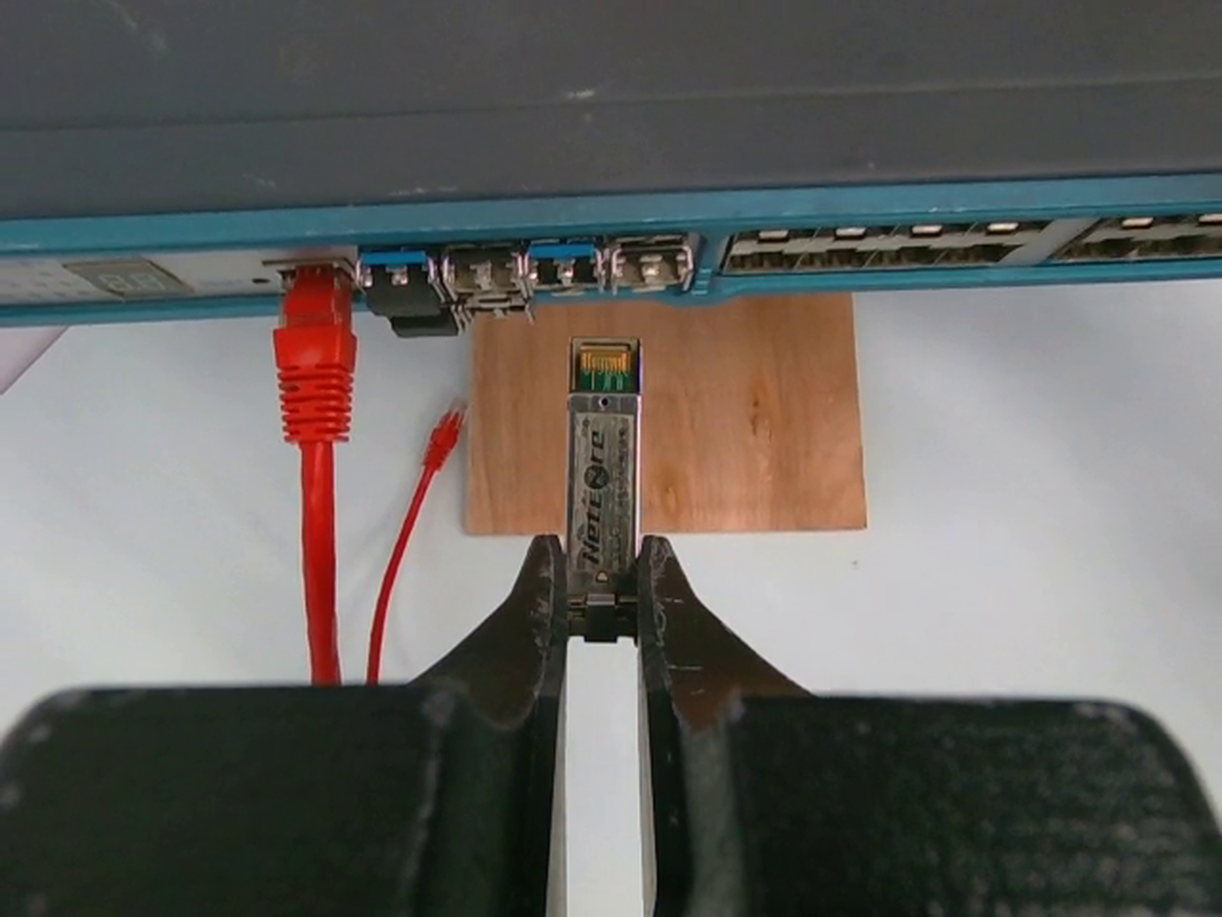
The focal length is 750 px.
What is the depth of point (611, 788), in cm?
40.2
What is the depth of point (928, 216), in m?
0.125
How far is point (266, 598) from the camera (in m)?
0.422
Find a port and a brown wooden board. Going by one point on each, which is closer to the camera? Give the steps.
Port: at (888, 247), depth ≈ 14.4 cm
Brown wooden board: at (749, 409), depth ≈ 41.5 cm
Depths: 14.4 < 41.5
Closer to the camera: port
